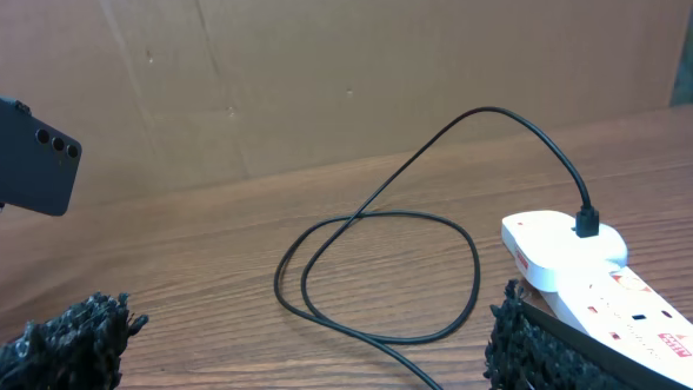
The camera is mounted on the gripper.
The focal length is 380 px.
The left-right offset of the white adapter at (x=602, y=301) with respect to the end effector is 205mm right.
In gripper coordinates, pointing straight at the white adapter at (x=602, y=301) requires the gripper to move down.
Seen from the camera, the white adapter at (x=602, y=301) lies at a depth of 269mm.
